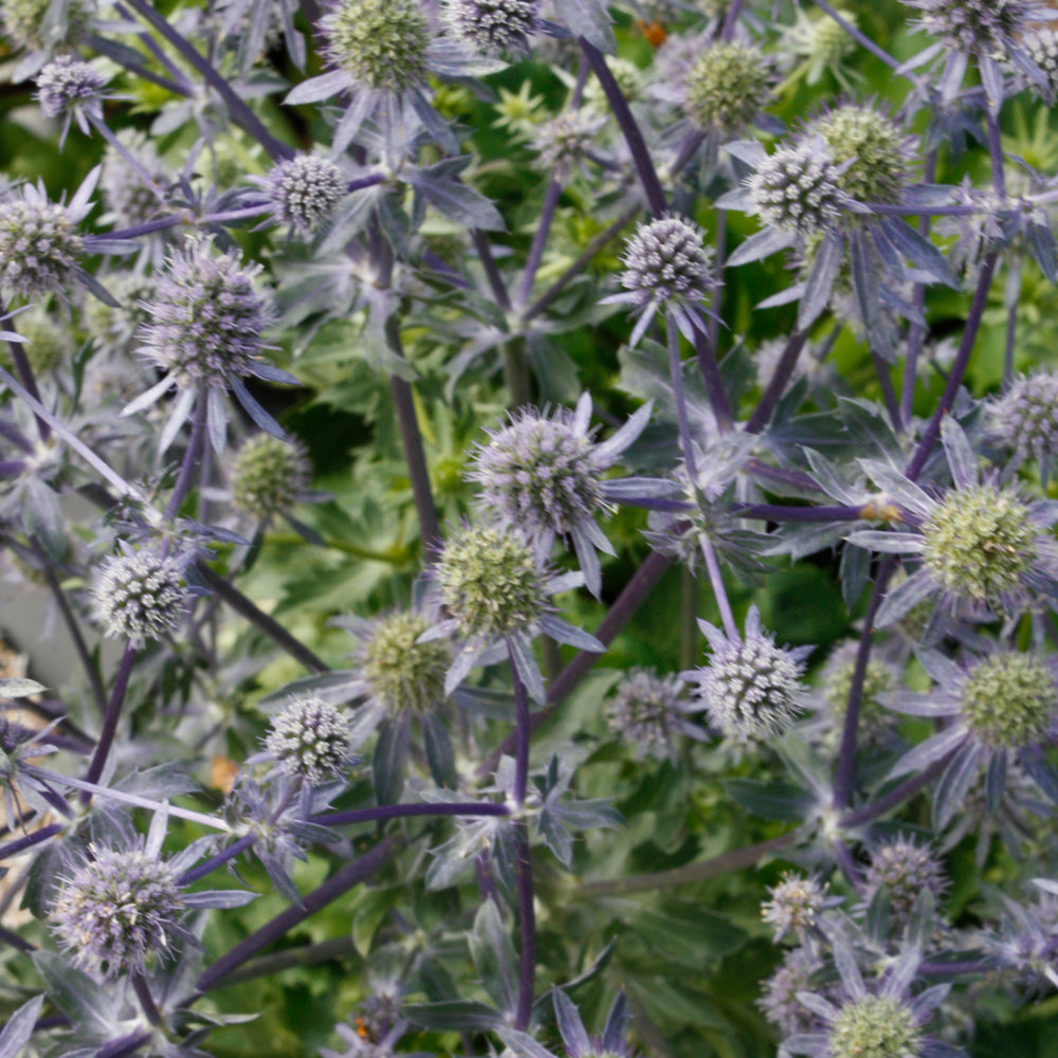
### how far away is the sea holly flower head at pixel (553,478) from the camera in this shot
20.2 centimetres

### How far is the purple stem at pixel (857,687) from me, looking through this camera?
23.1 centimetres

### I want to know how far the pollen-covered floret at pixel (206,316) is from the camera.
21.2 centimetres

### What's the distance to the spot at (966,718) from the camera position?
23.4 centimetres

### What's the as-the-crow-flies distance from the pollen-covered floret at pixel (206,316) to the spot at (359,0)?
5.3 centimetres

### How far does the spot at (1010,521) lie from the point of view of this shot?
20.3 centimetres

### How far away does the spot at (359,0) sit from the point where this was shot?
23.0 centimetres

